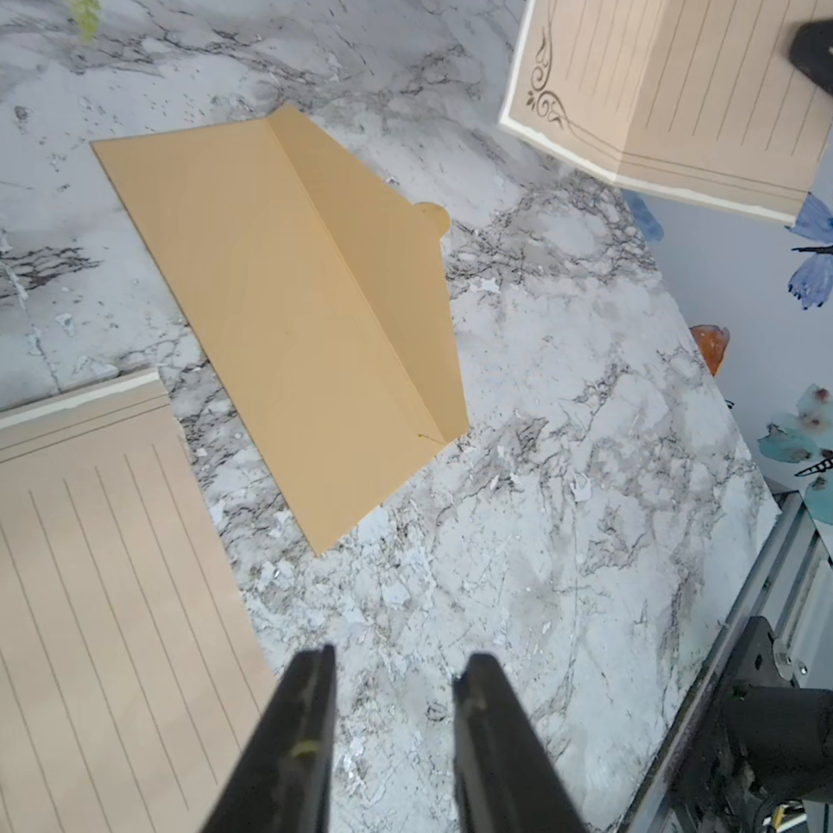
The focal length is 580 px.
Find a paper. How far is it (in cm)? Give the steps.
Location: (297, 255)
Edges: (238, 123), (424, 464)
Apparent span = √((424 − 238)² + (464 − 123)²) = 388 px
Real span ≈ 22.0 cm
Depth = focal length × real span ÷ apparent span = 580 × 22.0 ÷ 388 = 32.9 cm
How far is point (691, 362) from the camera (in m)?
0.605
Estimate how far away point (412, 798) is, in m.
0.272
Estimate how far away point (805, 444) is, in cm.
64.6
